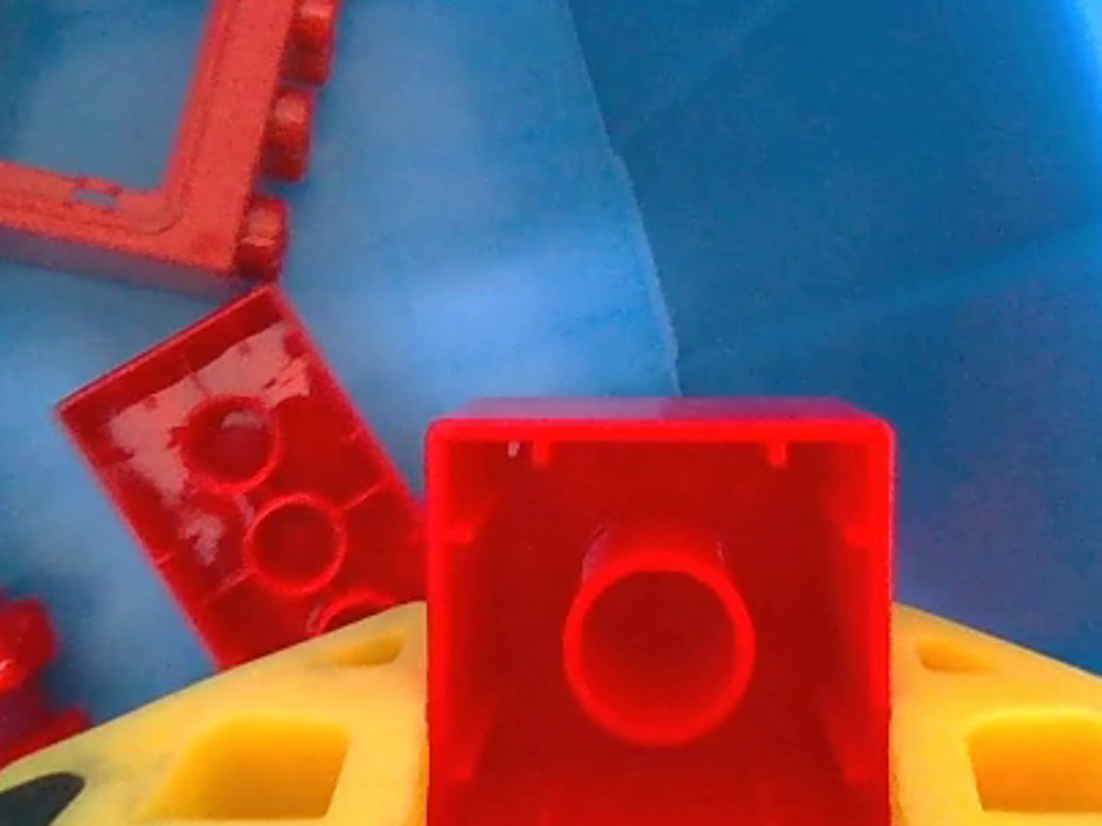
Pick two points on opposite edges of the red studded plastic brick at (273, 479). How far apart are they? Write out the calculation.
True size ≈ 3.0 cm
Opposite edges: (153, 557), (362, 422)
Apparent size = √((362 - 153)² + (557 - 422)²) = 249 px
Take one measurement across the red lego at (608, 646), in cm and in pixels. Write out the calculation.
True size ≈ 2.9 cm
Opposite edges: (430, 646), (887, 646)
Apparent size = 887 - 430 = 457 px
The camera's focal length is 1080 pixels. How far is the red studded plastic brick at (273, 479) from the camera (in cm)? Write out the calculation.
Distance from the camera = focal length · true size / apparent size = 1080 · 3.0 / 249 = 13.0 cm
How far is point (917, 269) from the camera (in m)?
0.110
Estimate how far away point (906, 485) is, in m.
0.121
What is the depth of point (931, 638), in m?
0.081
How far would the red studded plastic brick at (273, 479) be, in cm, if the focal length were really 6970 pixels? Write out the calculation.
Distance from the camera = focal length · true size / apparent size = 6970 · 3.0 / 249 = 84.0 cm
